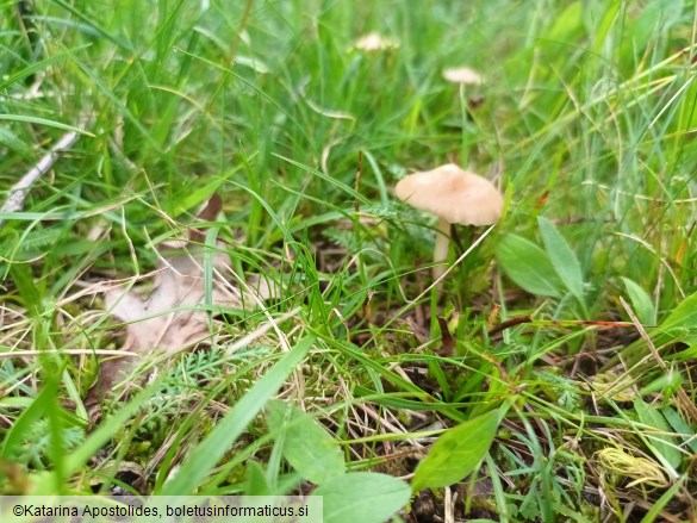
Between the mushroom at x=450, y=201 and the broad green leaf at x=234, y=424, the distance is 11.1 centimetres.
Out of the broad green leaf at x=234, y=424 and the mushroom stem at x=441, y=247, closest to the camera is the broad green leaf.
The camera sees the mushroom at x=450, y=201 at a depth of 28.0 centimetres.
From the lens, the spot at pixel x=116, y=257 is about 28.9 centimetres away.
The scene depth at the spot at pixel x=596, y=347 is 28.1 centimetres.
